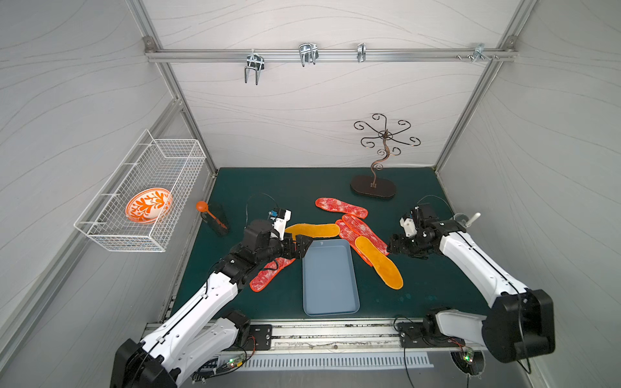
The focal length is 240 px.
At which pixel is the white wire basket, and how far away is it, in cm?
(139, 209), 65.8 cm
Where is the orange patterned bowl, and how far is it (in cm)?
(147, 205), 67.5 cm
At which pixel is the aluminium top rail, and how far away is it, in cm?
(152, 56), 79.0 cm
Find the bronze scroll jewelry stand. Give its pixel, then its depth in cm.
(368, 185), 115.4 cm
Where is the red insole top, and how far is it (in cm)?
(326, 204), 109.2 cm
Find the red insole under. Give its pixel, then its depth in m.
(344, 233), 0.995 m
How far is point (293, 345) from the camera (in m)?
0.742
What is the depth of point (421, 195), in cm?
114.2
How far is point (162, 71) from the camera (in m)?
0.856
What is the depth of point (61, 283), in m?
0.495
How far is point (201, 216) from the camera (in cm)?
88.9
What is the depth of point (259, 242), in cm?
59.5
